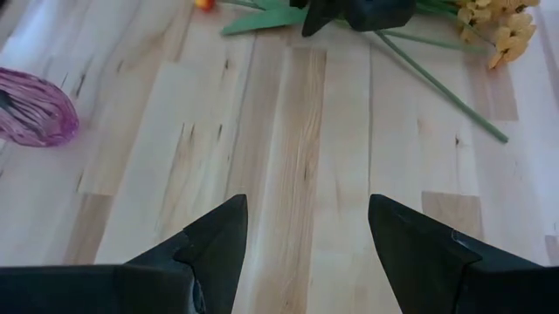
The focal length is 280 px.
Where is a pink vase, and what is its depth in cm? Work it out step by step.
Location: (39, 123)
Opposite edges: (39, 78), (39, 146)
Size in the image = 146 - 78 = 68 px
Actual size: about 5.9 cm
Depth = focal length * actual size / size in the image = 280 * 5.9 / 68 = 24.3 cm
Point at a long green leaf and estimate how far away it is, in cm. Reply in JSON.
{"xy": [288, 16], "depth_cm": 30.6}
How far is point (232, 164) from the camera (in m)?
0.254
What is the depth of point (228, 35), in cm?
31.0
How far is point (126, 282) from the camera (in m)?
0.038
